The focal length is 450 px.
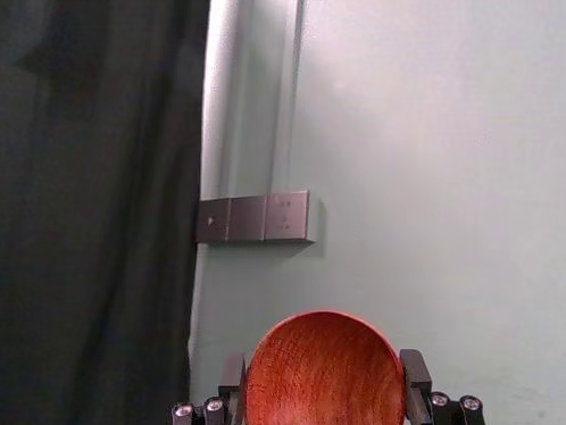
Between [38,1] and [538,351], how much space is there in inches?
37.90

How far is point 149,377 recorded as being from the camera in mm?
844

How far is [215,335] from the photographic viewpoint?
0.876 meters

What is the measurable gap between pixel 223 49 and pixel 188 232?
41.4 centimetres

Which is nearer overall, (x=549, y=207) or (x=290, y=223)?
(x=549, y=207)

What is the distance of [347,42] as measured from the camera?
0.812 meters

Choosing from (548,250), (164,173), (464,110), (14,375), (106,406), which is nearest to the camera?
(548,250)

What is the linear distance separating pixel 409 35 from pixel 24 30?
0.658 meters

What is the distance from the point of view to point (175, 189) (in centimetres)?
90.8

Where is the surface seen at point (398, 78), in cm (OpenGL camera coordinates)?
(19.4, 22.5, -74.3)

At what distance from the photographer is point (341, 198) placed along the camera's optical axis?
0.769 meters

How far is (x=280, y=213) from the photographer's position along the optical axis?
2.582ft

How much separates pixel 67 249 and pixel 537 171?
2.492ft

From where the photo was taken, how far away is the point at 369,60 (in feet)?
2.559

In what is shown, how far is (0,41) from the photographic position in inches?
29.06

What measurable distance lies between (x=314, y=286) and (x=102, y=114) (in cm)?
50.7

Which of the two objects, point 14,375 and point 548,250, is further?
point 14,375

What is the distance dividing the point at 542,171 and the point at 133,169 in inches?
27.56

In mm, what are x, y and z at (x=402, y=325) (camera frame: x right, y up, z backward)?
(181, -171, -676)

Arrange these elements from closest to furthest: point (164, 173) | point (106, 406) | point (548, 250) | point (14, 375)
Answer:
point (548, 250) → point (14, 375) → point (106, 406) → point (164, 173)

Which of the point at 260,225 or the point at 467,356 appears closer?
the point at 467,356

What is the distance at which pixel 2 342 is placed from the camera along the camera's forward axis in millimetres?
724

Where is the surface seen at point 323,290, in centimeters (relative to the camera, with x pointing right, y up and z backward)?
(6.9, -13.2, -76.1)
